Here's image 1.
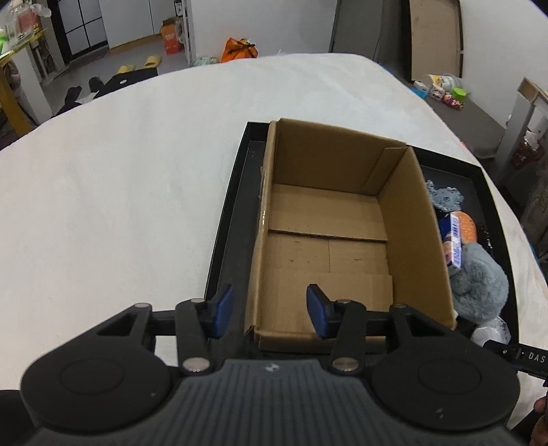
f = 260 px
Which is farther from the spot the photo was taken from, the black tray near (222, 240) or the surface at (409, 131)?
Of the black tray near (222, 240) and the surface at (409, 131), the one farther from the camera is the surface at (409, 131).
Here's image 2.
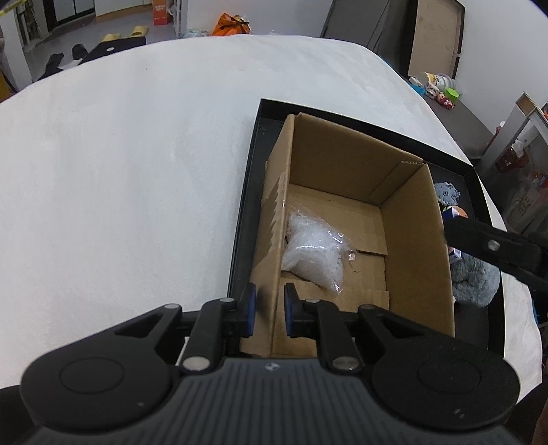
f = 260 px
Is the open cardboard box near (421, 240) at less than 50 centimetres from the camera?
Yes.
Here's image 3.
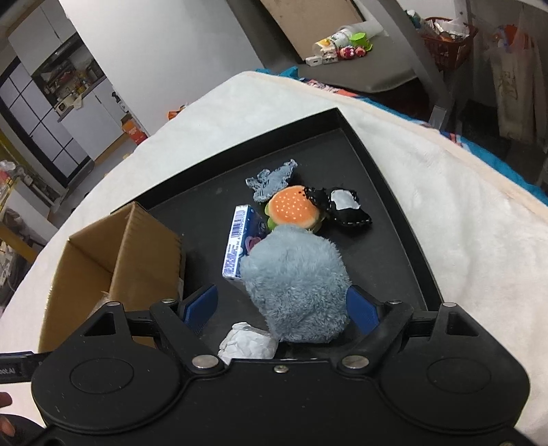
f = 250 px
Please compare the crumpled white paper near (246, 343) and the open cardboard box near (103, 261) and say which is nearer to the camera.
Comparing how far the crumpled white paper near (246, 343) and the open cardboard box near (103, 261) are from the camera, the nearer is the crumpled white paper.
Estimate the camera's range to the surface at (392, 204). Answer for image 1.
The depth of the surface at (392, 204) is 26.3 centimetres.
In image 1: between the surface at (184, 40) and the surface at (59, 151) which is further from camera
Of the pair the surface at (184, 40) and the surface at (59, 151), the one farther out is the surface at (184, 40).
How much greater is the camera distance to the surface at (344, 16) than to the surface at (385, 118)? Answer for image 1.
Along the viewing axis, the surface at (344, 16) lies beyond the surface at (385, 118) by 72.2 centimetres.
